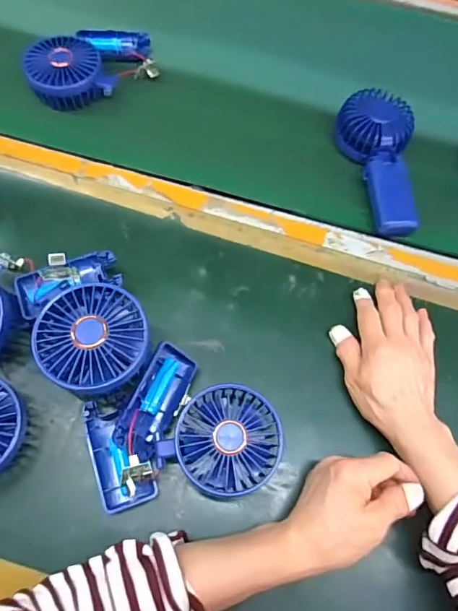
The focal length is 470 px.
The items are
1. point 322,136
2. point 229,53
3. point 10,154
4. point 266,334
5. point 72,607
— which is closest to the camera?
point 72,607

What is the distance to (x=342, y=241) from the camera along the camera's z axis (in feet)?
1.653

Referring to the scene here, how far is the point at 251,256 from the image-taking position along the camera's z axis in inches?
19.39

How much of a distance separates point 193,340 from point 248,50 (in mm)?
672

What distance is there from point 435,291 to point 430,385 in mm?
110

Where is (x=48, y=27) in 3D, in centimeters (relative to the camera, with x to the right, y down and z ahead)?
(-32.5, -50.0, 84.8)

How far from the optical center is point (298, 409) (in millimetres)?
437

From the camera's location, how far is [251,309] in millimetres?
468

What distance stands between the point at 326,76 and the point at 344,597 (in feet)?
2.645

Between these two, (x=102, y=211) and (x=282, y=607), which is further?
(x=102, y=211)

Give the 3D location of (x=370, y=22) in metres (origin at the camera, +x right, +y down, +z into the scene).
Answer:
(0.230, -0.460, 0.766)

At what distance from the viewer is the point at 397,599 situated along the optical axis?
382 millimetres

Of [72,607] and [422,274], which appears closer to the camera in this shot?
[72,607]

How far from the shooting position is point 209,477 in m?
0.392

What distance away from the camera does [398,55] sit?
792 mm

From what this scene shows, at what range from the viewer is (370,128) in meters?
0.532

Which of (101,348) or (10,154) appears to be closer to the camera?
(101,348)

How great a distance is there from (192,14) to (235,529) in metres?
0.860

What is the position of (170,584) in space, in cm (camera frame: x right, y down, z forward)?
(-3.9, 18.5, 31.3)

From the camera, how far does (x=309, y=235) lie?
0.504m

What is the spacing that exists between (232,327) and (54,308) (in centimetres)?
16.7

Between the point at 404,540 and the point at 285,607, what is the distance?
0.374 ft

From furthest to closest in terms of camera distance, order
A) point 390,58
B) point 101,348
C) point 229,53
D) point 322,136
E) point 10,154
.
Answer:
point 229,53
point 390,58
point 322,136
point 10,154
point 101,348
